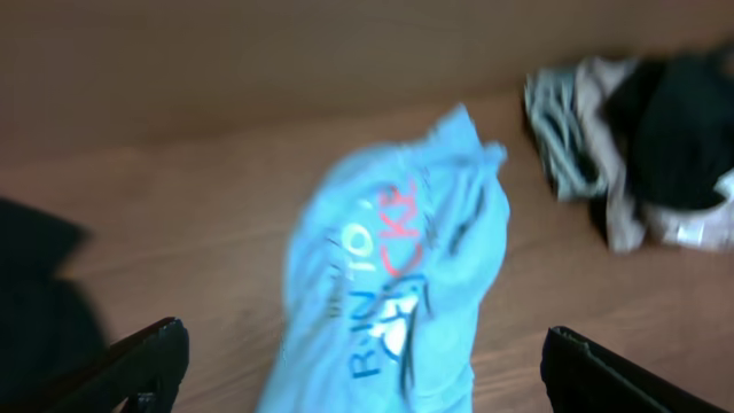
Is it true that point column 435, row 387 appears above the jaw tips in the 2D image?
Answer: No.
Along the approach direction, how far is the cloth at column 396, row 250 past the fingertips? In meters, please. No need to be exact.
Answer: 0.33 meters forward.
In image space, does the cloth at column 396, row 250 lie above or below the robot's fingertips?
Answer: In the photo, the cloth at column 396, row 250 is above the robot's fingertips.
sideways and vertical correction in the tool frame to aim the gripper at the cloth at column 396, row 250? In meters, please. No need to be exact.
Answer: The gripper should go 0.03 meters right and 0.18 meters down.
